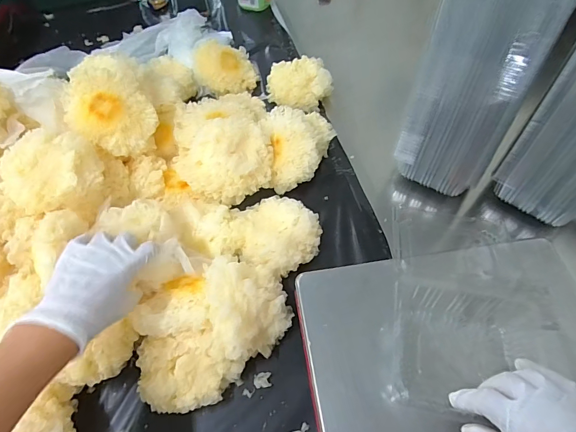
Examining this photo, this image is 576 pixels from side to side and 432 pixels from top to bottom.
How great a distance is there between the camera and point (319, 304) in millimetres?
399

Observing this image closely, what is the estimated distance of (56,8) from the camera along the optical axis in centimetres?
101.3

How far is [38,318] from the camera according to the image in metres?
0.321

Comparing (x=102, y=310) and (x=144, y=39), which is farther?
(x=144, y=39)

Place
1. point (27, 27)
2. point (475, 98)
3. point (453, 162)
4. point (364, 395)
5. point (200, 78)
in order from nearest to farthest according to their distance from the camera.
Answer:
1. point (364, 395)
2. point (475, 98)
3. point (453, 162)
4. point (200, 78)
5. point (27, 27)

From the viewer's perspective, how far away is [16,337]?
305 mm

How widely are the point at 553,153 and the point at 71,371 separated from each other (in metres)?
0.641

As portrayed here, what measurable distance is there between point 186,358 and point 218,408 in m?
0.074

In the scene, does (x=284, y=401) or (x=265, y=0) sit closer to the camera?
(x=284, y=401)

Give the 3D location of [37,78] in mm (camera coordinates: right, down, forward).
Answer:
(-360, -198, 513)

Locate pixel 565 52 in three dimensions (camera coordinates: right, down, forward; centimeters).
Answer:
(31.1, -18.3, 41.5)

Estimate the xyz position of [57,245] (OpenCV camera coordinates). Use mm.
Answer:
(-256, 33, 397)

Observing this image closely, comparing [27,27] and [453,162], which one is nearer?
[453,162]

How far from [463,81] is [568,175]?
0.186 metres

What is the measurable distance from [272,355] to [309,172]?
275 millimetres

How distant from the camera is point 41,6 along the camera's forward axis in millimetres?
985

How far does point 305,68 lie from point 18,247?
56.2 centimetres

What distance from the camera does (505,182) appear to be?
54.1 centimetres

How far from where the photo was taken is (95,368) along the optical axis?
0.414 meters

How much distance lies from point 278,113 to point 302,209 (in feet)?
0.600

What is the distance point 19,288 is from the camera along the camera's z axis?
0.387 m

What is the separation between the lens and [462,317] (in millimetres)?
381

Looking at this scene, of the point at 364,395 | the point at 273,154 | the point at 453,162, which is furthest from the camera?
the point at 273,154
